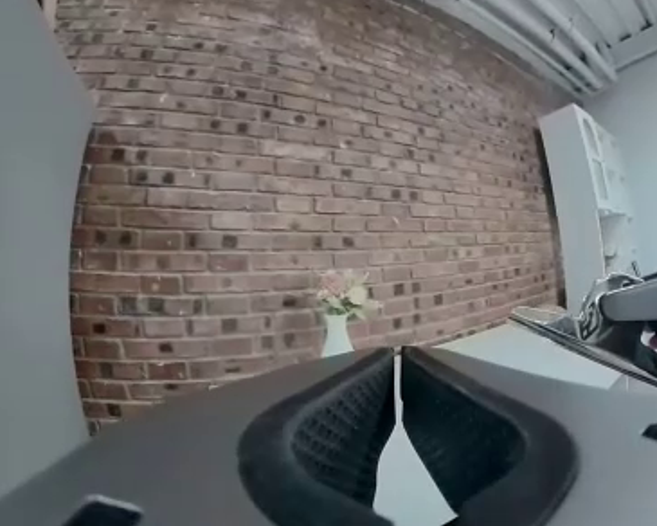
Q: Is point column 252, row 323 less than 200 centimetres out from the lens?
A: yes
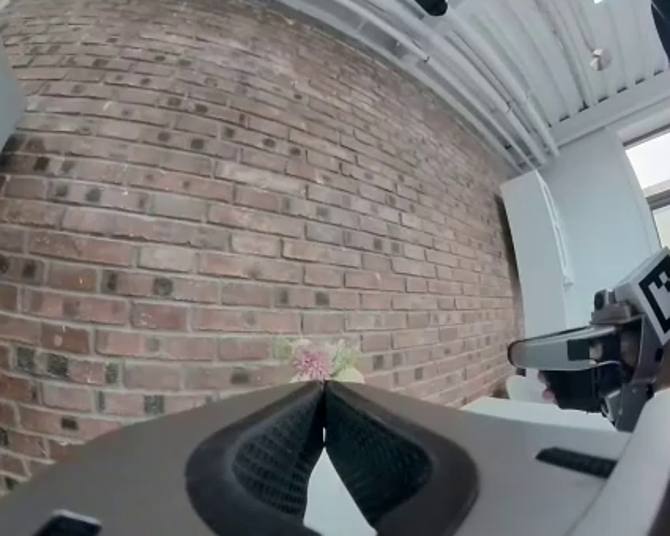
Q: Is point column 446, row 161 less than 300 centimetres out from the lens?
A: yes
